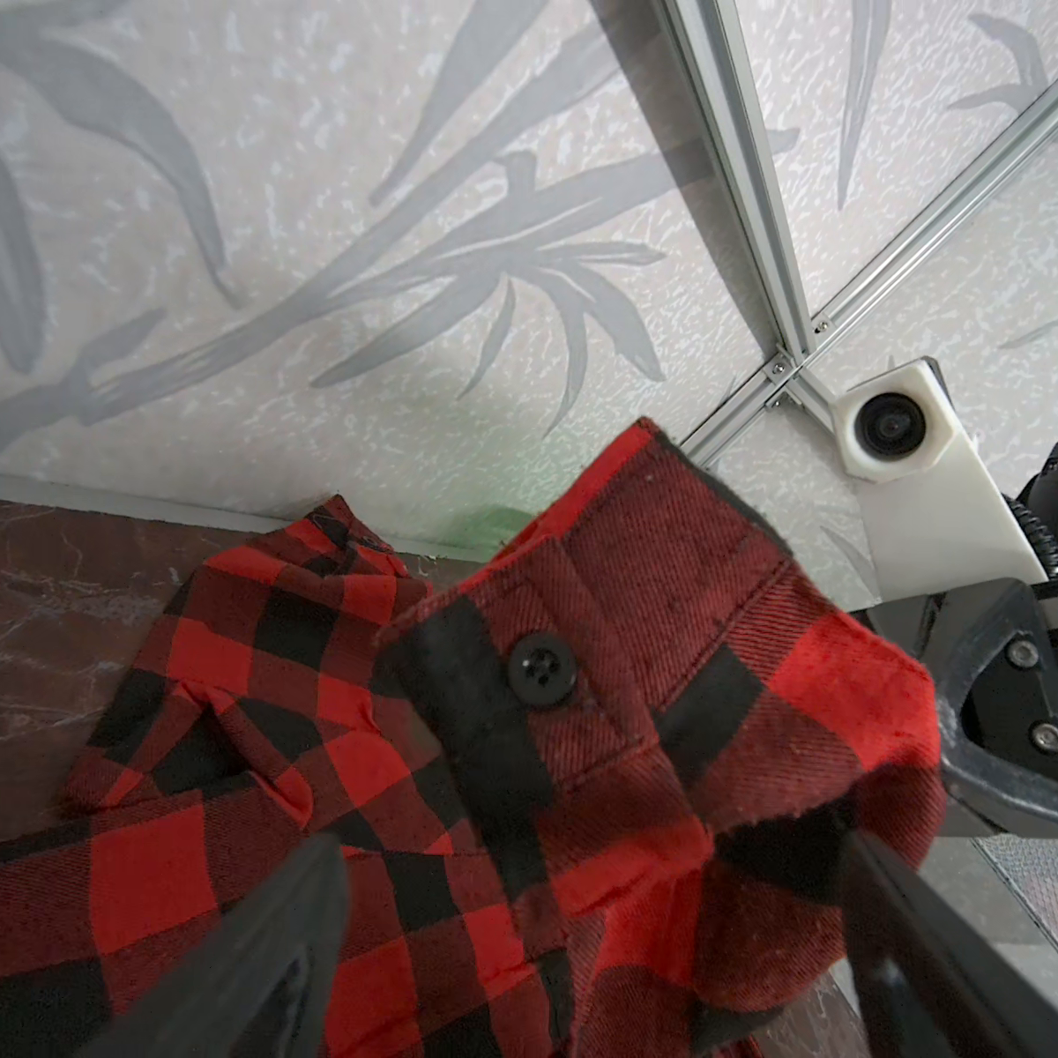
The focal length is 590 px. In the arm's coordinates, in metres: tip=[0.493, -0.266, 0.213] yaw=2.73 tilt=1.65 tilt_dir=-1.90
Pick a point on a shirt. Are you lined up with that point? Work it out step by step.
Shirt: at (574, 697)
Where the gripper would land if lowered straight down: (565, 888)
Error right in the picture ≈ -0.014 m
Error up in the picture ≈ 0.016 m
Picture right, in the arm's axes = (cos(yaw), sin(yaw)) = (cos(2.73), sin(2.73)) = (-0.916, 0.400)
Picture up, in the arm's axes = (-sin(yaw), cos(yaw)) = (-0.400, -0.916)
Move = error right × picture right + error up × picture up = -0.014 × (-0.916, 0.400) + 0.016 × (-0.400, -0.916) = (0.006, -0.020) m
New position = tip + move = (0.493, -0.266) + (0.006, -0.020) = (0.499, -0.286) m
Length of the move = √(0.006² + (-0.020)²) = 0.021 m
Lined up (within 0.02 m)? 0.021 ≥ 0.02, so no
